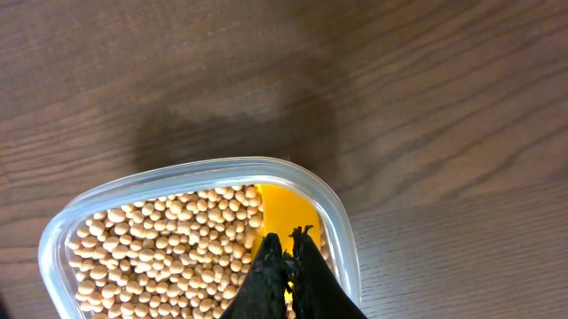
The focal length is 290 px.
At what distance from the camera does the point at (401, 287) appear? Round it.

8 in

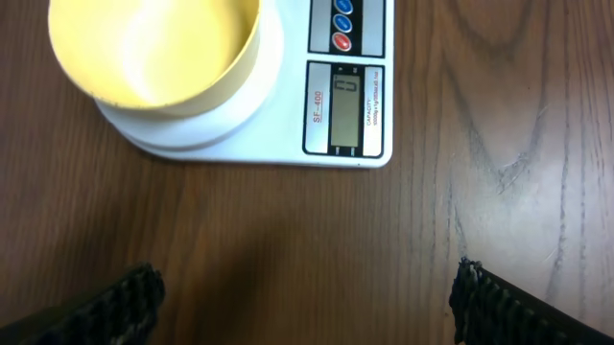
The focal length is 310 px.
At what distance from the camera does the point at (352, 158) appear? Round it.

8 in

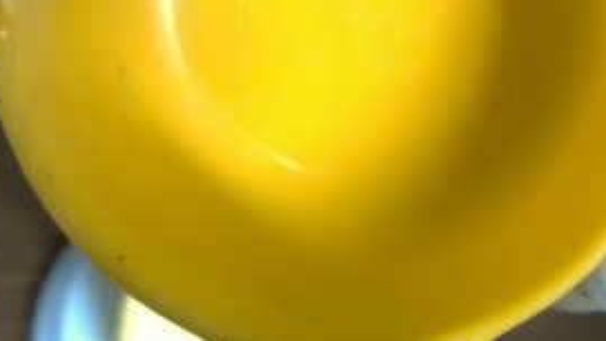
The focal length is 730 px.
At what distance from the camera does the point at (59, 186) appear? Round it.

3 in

